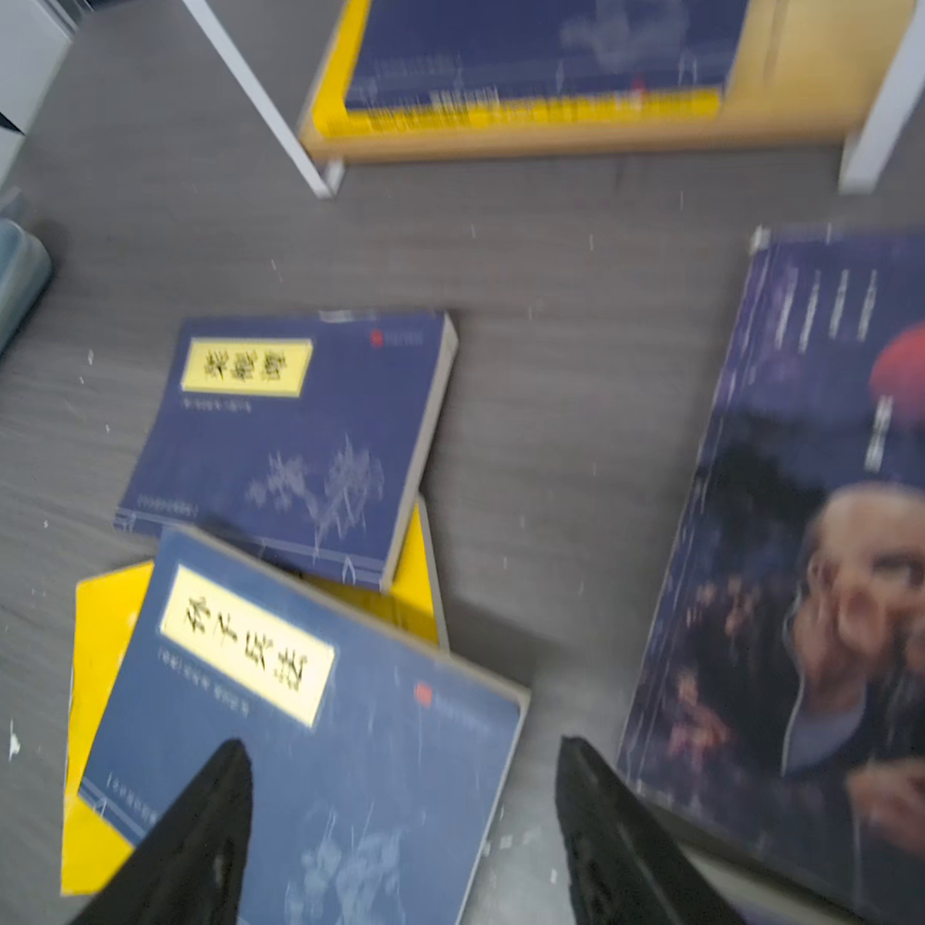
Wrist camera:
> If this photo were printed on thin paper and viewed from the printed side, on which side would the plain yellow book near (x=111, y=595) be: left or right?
left
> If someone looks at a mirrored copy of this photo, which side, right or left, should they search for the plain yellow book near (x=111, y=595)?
right
